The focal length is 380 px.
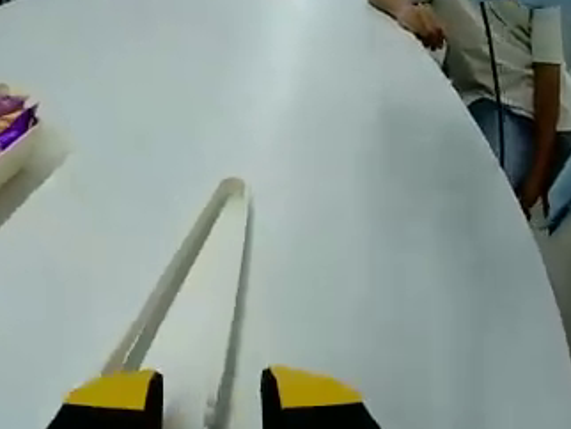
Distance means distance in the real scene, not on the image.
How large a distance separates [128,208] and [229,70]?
23.9cm

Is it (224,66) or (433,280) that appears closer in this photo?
(433,280)

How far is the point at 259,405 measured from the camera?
0.138 m

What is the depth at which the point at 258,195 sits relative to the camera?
0.234 m

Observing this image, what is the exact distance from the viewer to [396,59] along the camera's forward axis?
509 millimetres

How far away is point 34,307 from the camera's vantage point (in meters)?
0.148

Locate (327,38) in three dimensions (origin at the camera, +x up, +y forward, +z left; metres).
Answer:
(0.272, 0.540, -0.074)

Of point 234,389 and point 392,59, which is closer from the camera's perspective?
point 234,389

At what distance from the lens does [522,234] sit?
245 mm

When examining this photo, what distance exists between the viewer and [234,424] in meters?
0.130

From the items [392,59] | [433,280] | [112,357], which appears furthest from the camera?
[392,59]

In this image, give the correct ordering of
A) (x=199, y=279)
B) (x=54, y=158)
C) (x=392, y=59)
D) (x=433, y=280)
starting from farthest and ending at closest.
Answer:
(x=392, y=59) → (x=54, y=158) → (x=433, y=280) → (x=199, y=279)

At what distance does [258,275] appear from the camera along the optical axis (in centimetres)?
18.8

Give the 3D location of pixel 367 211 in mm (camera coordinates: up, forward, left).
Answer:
(2, 237, -53)

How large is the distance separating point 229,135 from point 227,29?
330 mm

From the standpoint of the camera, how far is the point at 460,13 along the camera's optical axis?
0.819 meters

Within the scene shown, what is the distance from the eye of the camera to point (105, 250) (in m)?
0.183

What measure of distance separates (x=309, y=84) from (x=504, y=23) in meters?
0.789

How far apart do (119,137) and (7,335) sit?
0.582 feet

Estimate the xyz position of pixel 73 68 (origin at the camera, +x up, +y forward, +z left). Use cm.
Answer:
(17.6, 36.8, 24.4)

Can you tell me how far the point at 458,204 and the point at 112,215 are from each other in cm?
23.7

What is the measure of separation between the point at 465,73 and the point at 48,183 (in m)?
1.053

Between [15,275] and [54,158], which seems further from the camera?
[54,158]
